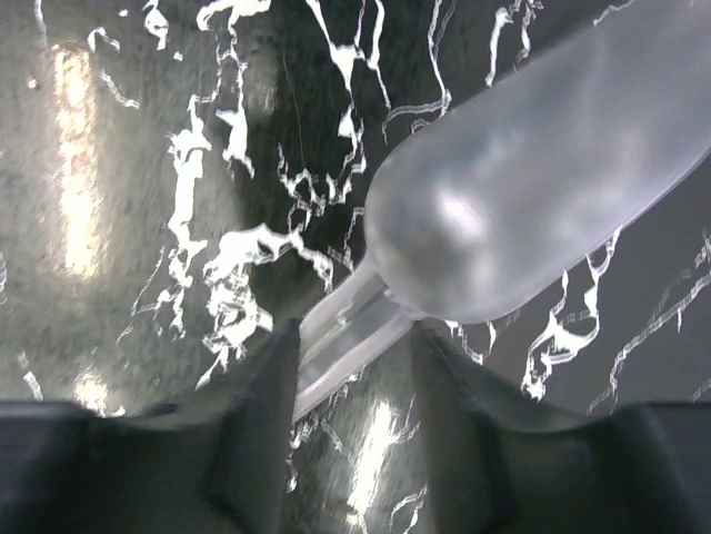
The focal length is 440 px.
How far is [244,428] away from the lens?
8.3 centimetres

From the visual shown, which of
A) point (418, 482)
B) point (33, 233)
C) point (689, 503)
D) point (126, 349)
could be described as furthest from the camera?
point (418, 482)

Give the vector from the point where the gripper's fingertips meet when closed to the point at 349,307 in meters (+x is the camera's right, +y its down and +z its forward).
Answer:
(-0.002, -0.005, 0.023)

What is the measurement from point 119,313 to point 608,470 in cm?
17.2

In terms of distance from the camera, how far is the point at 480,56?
141 mm

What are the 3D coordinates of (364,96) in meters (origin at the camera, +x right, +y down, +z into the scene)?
(0.002, -0.058, 0.143)

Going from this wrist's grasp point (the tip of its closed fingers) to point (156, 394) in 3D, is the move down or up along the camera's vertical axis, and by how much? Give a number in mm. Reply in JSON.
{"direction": "down", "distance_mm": 33}

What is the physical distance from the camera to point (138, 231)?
0.154 meters

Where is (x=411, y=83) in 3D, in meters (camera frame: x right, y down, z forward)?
(0.017, -0.062, 0.143)

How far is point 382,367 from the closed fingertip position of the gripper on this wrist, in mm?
49

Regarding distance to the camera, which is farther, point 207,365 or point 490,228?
point 207,365

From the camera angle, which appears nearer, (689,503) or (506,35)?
(689,503)

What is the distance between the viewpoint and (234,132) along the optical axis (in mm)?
143

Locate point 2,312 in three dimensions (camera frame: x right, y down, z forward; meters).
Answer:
(-0.133, 0.015, 0.161)

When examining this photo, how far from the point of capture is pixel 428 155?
146 millimetres

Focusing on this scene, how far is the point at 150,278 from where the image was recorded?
0.530 ft

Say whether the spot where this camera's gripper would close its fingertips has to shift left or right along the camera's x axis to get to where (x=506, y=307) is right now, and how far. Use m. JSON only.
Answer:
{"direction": "right", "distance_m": 0.062}

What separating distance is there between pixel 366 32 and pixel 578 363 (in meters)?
0.168

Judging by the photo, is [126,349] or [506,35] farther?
[126,349]

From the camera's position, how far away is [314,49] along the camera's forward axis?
5.33 inches

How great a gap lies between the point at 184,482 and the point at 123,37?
5.12 inches

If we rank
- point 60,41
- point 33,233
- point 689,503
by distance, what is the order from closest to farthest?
point 689,503 → point 60,41 → point 33,233

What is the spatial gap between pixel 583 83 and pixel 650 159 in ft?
0.135

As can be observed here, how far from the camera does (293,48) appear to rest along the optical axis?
13.5 centimetres

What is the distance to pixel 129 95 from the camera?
0.442 ft

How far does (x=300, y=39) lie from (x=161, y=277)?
0.097 metres

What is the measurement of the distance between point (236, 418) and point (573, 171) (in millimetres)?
143
